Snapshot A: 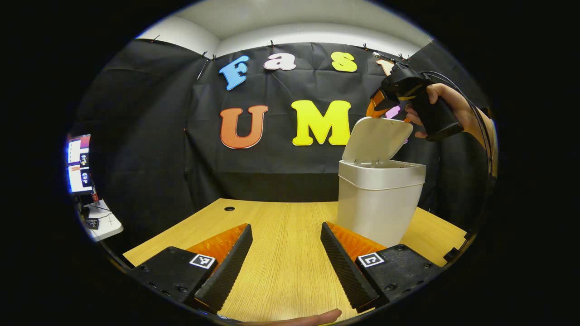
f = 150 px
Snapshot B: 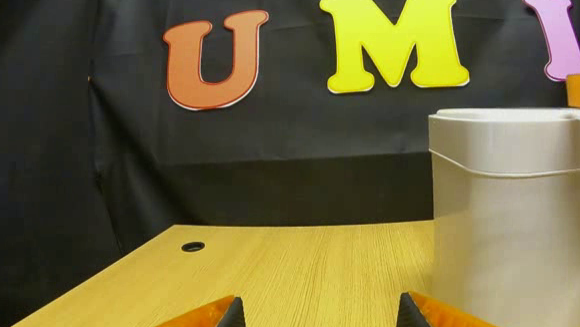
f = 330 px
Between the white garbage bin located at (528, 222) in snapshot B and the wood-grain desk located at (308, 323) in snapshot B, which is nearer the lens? The white garbage bin.
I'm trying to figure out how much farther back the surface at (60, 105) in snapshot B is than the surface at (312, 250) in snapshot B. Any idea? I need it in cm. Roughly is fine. By about 13 cm.
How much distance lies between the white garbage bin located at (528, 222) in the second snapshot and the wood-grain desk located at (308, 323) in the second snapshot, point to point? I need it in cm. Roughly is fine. Best guess: 31 cm.
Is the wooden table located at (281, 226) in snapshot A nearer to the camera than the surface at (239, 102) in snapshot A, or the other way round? The wooden table located at (281, 226) in snapshot A is the nearer one.
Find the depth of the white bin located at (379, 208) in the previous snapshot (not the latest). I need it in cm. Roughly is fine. About 25 cm from the camera.
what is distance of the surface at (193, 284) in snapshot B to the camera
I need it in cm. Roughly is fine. The depth is 51 cm.
